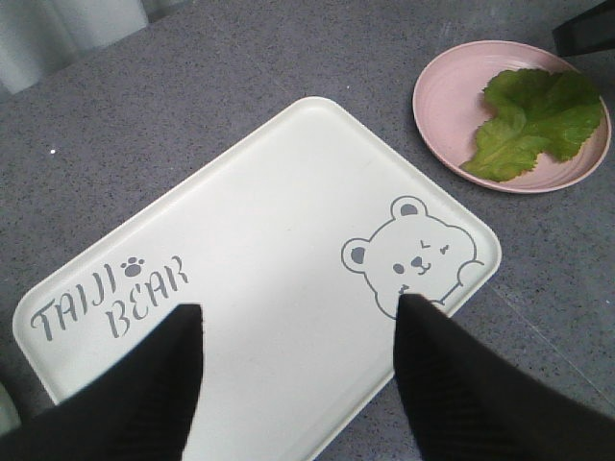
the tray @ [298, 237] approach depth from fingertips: 30.2 centimeters.
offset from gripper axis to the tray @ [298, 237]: Right 0.9 centimeters / down 11.4 centimeters.
